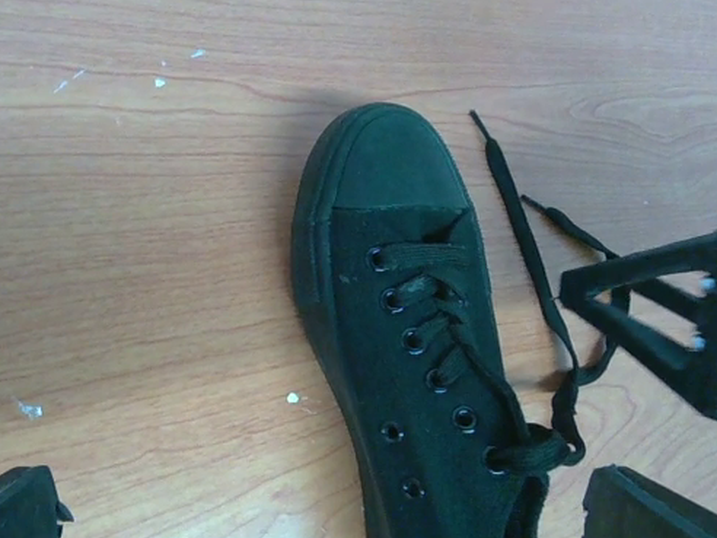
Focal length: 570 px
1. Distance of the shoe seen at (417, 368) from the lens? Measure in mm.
207mm
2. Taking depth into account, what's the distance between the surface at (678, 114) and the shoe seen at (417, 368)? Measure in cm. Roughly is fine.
36cm
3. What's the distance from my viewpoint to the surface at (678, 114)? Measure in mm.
445mm
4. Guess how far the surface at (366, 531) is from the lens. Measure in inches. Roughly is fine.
9in
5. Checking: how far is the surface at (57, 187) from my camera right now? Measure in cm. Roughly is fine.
20cm
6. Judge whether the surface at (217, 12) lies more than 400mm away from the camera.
no
